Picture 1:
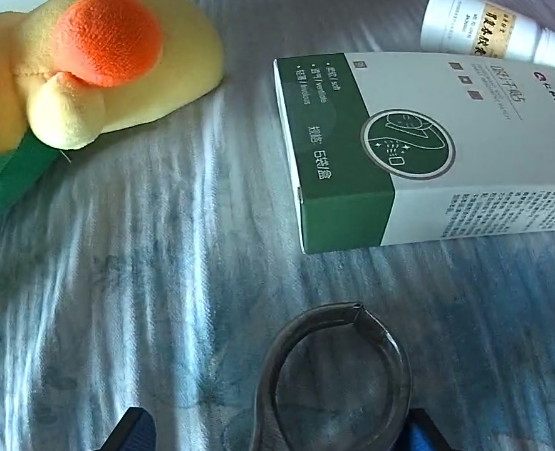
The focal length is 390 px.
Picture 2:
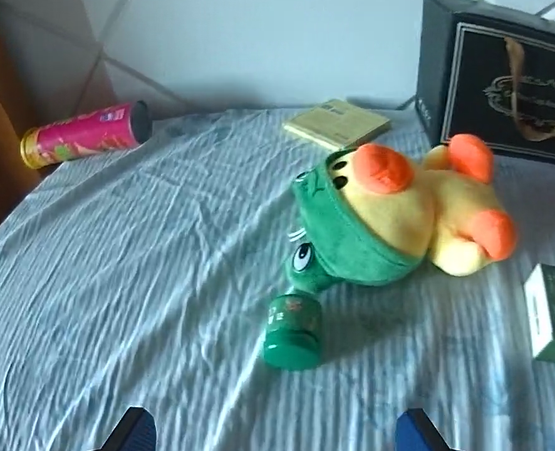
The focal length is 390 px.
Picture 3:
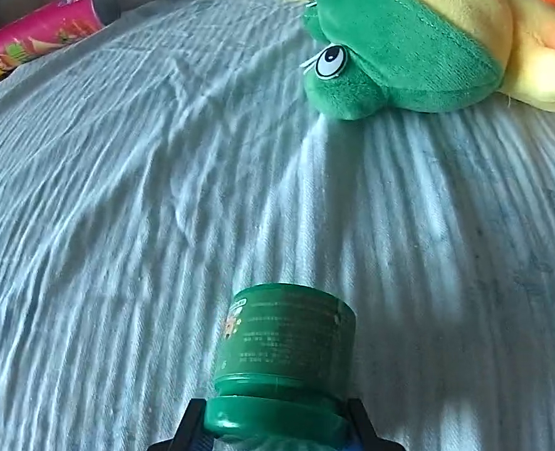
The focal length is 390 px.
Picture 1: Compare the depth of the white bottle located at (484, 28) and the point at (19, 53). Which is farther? white bottle located at (484, 28)
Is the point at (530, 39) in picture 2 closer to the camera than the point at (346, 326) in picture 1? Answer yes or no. No.
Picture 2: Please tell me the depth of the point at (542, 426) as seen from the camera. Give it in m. 0.203
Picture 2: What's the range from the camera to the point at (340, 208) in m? 0.266
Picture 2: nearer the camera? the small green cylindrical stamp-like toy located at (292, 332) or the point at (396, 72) small green cylindrical stamp-like toy located at (292, 332)
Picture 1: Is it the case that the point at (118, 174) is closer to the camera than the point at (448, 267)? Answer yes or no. No.
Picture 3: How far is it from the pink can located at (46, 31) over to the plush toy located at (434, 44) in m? 0.412
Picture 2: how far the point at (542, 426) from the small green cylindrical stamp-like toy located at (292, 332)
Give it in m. 0.200
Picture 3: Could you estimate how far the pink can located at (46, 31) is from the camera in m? 0.347
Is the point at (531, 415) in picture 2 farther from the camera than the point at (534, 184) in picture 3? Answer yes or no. Yes.
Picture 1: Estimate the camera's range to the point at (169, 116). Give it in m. 0.184
